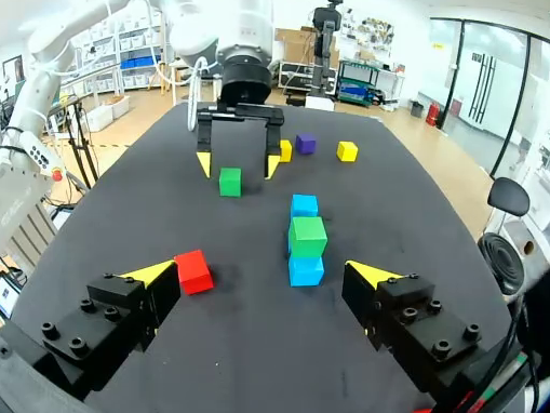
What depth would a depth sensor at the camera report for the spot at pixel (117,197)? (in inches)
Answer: 11.8 in
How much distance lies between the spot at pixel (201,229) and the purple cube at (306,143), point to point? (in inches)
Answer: 10.5 in
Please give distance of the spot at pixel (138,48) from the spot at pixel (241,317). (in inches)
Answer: 196.2 in
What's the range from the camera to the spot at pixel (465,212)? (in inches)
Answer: 61.9 in
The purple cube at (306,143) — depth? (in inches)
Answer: 17.1 in
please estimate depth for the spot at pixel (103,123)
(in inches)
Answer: 86.6 in
